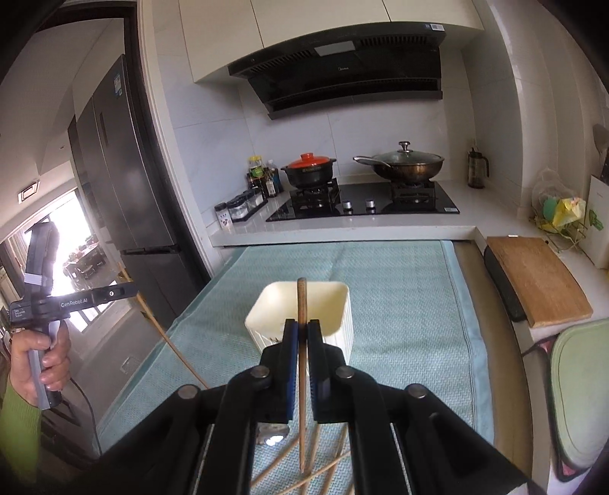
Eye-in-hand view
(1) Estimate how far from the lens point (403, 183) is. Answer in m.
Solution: 0.840 meters
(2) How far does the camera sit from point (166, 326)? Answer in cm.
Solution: 169.6 centimeters
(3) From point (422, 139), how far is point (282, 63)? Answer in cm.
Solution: 76.9 centimeters
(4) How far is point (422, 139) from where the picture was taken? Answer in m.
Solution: 0.954 meters
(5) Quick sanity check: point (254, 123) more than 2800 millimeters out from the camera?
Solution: no
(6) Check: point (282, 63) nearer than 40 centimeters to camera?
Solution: no
